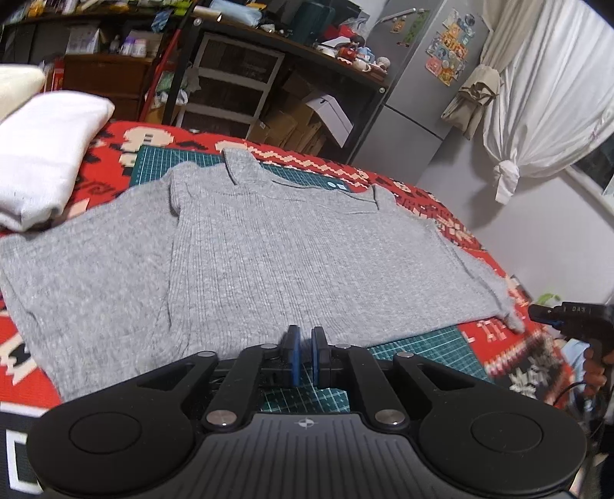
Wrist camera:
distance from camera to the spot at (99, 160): 23 cm
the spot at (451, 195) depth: 148 cm
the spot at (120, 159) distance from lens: 24 cm
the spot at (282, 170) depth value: 37 cm
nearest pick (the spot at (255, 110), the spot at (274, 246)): the spot at (274, 246)
